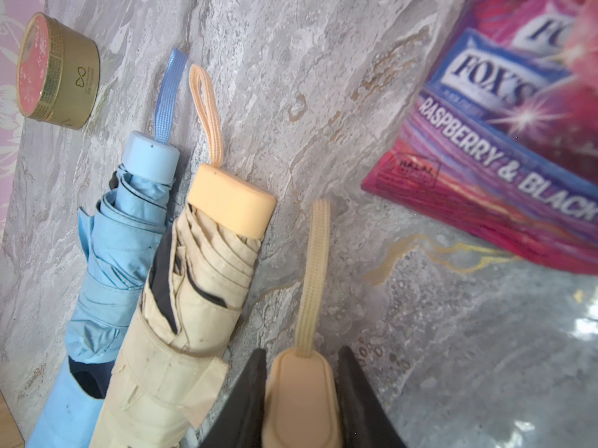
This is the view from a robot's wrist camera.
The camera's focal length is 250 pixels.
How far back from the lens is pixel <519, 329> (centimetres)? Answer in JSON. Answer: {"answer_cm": 9.3}
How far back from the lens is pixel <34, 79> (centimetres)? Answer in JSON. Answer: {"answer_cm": 25.1}
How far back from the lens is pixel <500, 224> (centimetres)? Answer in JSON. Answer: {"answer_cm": 8.1}
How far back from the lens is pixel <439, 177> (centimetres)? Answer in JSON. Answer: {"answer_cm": 8.2}
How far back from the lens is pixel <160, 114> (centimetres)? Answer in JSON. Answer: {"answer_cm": 16.0}
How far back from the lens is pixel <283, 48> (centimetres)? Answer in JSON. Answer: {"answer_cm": 14.9}
